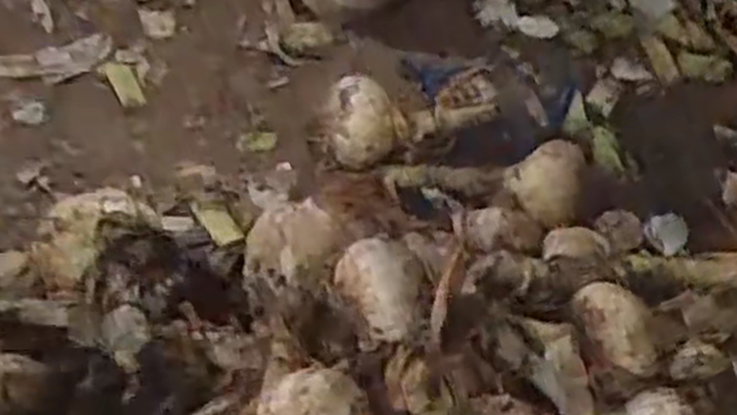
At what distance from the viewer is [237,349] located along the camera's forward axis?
1.495 feet

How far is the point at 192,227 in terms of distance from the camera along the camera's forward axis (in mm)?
556

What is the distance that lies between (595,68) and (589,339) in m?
0.271

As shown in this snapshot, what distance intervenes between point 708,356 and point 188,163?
1.149 feet

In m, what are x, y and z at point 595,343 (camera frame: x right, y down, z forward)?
(0.115, 0.069, 0.429)

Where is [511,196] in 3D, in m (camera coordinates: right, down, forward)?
(0.089, -0.007, 0.530)

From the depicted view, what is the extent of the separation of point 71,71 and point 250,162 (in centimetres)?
14.8

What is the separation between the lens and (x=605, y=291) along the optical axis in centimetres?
43.5

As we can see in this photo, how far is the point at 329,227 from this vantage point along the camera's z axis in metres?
0.445

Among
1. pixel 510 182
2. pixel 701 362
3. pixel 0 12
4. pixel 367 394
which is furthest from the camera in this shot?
pixel 0 12

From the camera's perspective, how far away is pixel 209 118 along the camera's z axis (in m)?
0.606

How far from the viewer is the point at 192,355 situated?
0.451 metres

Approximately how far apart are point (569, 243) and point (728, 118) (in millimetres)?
202

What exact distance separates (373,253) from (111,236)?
16.1 centimetres

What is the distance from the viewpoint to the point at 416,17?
65.2 centimetres

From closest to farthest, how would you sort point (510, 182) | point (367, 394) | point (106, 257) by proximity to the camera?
point (367, 394)
point (106, 257)
point (510, 182)

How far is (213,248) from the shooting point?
0.535 metres

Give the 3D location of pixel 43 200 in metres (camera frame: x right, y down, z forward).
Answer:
(-0.203, -0.005, 0.572)

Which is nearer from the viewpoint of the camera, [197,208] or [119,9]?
[197,208]

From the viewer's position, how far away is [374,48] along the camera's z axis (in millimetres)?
647

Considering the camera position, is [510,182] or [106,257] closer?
[106,257]

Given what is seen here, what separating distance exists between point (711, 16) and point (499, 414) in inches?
15.89

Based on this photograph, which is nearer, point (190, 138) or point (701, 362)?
point (701, 362)
